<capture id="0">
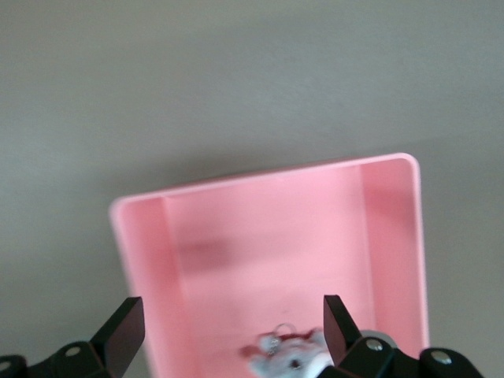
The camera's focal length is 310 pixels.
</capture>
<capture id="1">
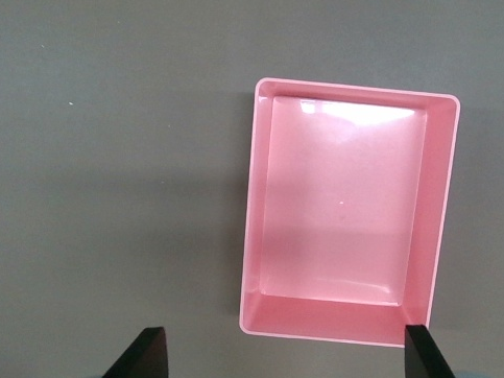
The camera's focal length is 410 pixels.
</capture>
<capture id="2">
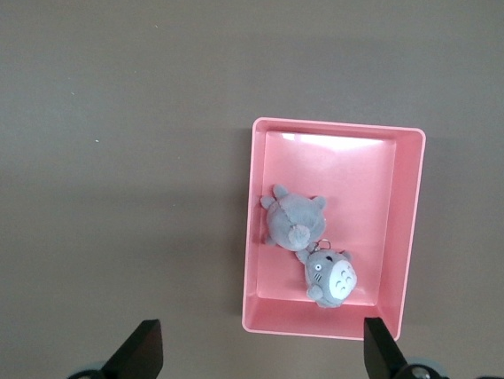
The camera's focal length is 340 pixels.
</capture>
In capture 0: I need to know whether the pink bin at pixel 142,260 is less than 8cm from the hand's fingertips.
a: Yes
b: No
b
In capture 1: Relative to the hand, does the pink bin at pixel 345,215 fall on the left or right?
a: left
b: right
b
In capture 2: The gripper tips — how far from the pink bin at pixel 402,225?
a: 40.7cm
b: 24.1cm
a
